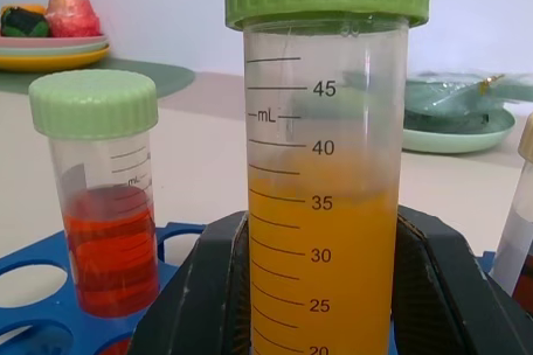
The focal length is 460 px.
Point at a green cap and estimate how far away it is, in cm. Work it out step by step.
Location: (94, 104)
Endpoints: (30, 105), (156, 105)
Span in the image = 156 − 30 = 126 px
True span ≈ 3.3 cm
Depth = focal length × true span / span in the image = 460 × 3.3 / 126 = 12.0 cm
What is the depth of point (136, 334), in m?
0.06
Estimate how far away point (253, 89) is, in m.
0.08
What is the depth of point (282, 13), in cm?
6.8
